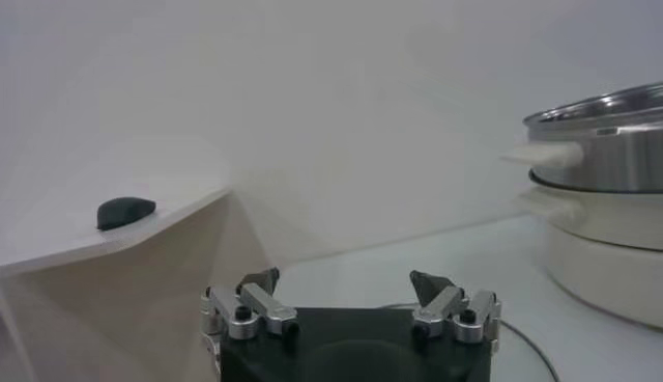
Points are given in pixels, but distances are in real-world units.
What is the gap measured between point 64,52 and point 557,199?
33.16 inches

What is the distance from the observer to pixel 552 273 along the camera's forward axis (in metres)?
0.455

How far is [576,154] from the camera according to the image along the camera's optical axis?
0.339 metres

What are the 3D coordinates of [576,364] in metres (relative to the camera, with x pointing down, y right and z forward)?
(0.167, 0.236, 0.327)

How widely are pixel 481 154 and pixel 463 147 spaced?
3.9 centimetres

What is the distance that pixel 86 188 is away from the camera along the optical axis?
714mm

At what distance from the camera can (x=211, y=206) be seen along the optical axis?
73.3cm

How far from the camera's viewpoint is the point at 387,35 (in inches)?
24.58

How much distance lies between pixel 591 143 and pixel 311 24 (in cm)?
48.6

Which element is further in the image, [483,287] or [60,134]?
[60,134]

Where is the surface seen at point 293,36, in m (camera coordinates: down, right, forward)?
(-0.286, -0.073, 0.626)

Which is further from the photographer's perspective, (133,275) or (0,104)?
(133,275)

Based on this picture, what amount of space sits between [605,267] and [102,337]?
1.053m

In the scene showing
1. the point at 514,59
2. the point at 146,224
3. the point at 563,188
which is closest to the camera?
the point at 563,188

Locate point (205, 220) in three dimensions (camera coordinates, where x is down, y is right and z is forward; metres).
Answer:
(0.061, -0.279, 0.743)

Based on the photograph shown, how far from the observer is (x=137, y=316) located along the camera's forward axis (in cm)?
83.7

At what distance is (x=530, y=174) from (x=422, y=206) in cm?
28.1

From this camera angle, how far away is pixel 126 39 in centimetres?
62.8

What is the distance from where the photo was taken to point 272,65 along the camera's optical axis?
25.21 inches

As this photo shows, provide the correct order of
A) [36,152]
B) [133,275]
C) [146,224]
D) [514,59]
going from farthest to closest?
[133,275]
[36,152]
[514,59]
[146,224]

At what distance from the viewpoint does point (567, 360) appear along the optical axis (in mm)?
333

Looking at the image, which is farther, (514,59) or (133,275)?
(133,275)

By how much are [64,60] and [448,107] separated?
735mm
